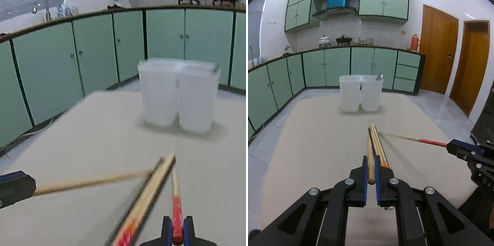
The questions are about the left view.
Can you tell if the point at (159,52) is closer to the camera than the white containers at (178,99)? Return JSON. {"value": false}
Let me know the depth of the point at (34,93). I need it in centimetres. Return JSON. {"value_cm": 156.3}
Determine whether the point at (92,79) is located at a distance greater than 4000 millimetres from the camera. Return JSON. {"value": false}
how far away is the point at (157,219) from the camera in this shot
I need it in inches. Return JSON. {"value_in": 10.2}
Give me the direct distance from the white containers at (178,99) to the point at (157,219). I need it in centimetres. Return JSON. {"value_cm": 23.6}
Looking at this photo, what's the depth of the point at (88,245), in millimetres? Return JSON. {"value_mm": 240}
